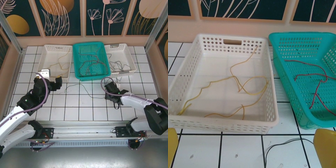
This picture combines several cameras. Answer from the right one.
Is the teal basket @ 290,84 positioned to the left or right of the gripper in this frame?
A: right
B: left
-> A
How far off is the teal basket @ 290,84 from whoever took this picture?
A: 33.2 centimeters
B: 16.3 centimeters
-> A
